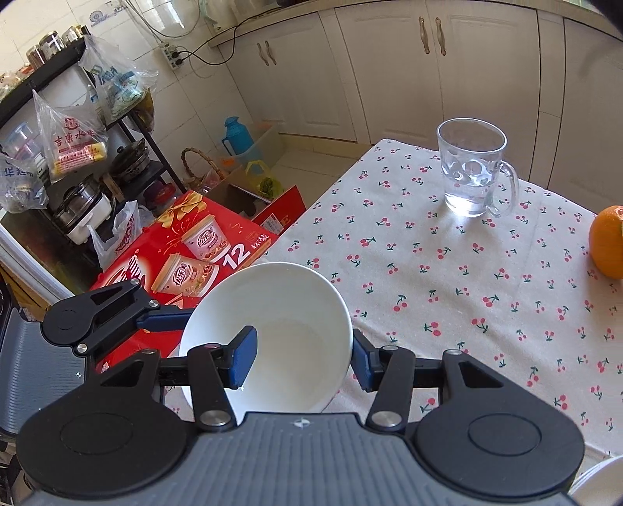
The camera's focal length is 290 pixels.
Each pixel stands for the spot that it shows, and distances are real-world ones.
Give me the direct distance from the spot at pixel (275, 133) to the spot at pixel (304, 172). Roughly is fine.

319 millimetres

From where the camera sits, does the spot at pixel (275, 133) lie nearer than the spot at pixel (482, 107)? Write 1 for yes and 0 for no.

0

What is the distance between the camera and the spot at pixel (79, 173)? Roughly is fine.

1032 millimetres

